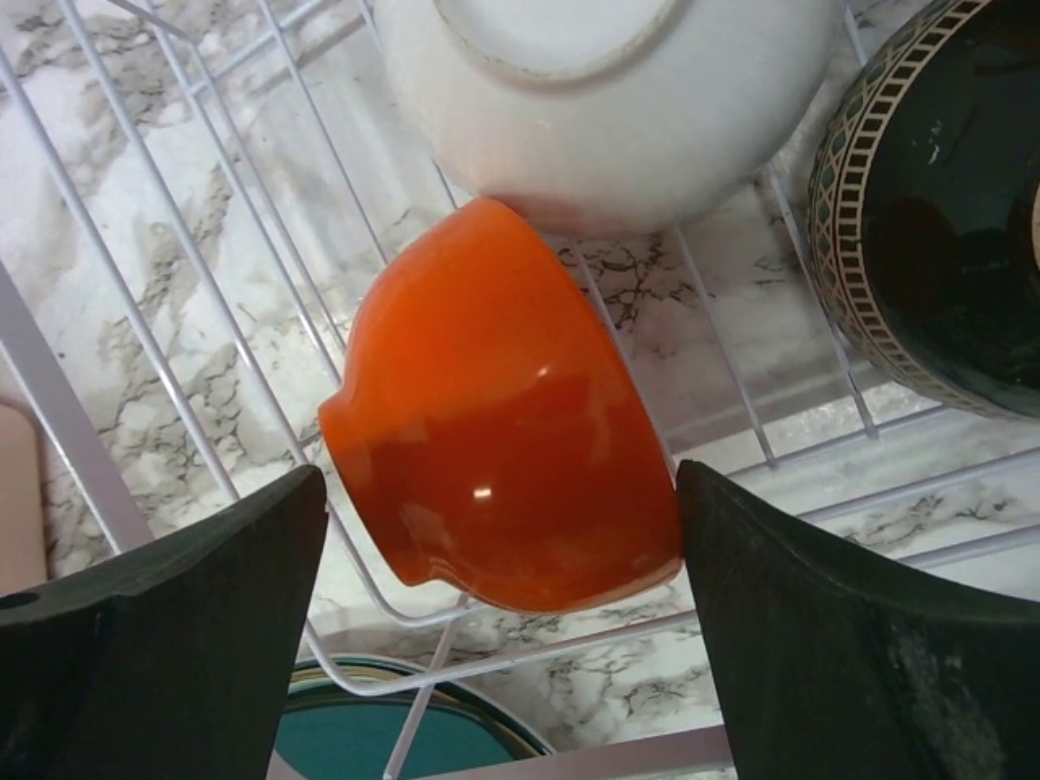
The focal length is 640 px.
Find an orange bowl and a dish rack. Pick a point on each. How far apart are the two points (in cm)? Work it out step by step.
Orange bowl: at (489, 431), depth: about 12.6 cm
Dish rack: at (691, 751), depth: about 13.0 cm
Difference across the image: about 7.8 cm
Depth difference = 13.0 - 12.6 = 0.4 cm
Distance = sqrt(difference across the image^2 + depth difference^2) = sqrt(7.8^2 + 0.4^2) = 7.8 cm
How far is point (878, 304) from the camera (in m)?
0.15
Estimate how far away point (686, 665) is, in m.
0.25
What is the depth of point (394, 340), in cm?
13.7
